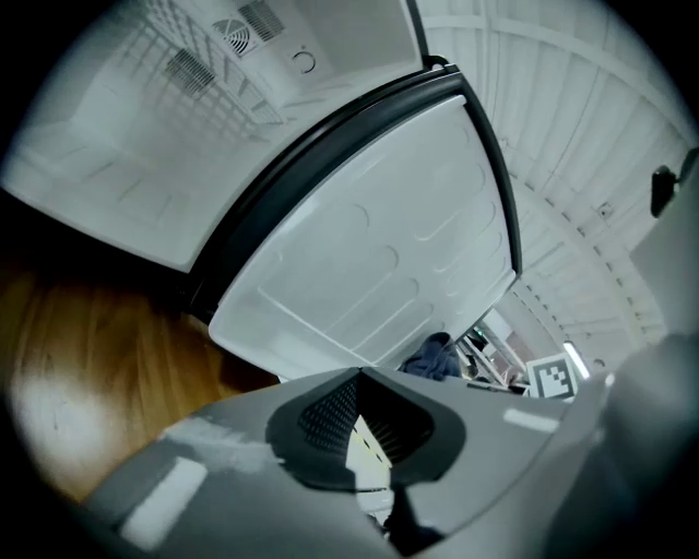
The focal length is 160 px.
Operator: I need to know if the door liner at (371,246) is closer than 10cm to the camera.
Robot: No
